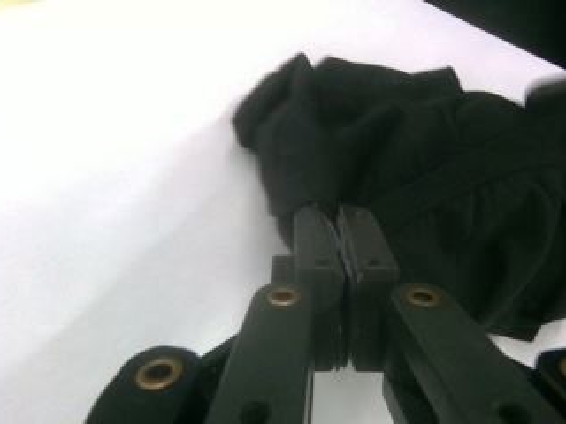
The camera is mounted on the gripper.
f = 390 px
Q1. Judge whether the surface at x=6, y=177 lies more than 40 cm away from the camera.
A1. no

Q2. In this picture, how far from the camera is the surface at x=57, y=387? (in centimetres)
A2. Approximately 14.5 cm.

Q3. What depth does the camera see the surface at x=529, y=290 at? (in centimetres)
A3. Estimated at 19.1 cm.

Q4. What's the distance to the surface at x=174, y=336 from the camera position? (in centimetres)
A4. Maybe 16.4 cm.

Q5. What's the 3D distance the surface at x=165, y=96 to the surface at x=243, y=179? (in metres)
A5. Just about 0.084 m.

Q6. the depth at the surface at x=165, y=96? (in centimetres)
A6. It's roughly 25.4 cm from the lens.

